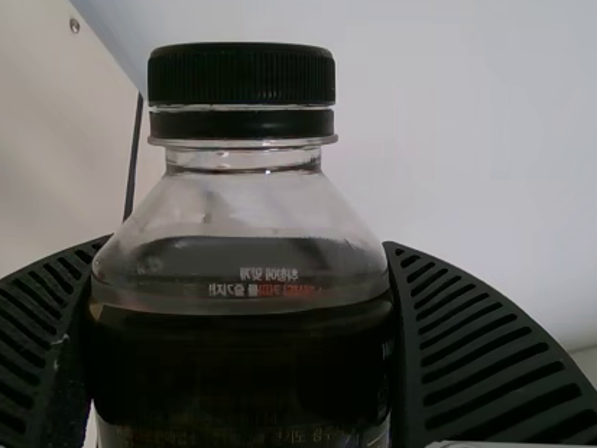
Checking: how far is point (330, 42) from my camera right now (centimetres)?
Its depth is about 61.5cm.
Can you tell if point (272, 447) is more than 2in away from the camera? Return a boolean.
true
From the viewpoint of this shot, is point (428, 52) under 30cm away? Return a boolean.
false
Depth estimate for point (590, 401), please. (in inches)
Somewhere near 3.2in.
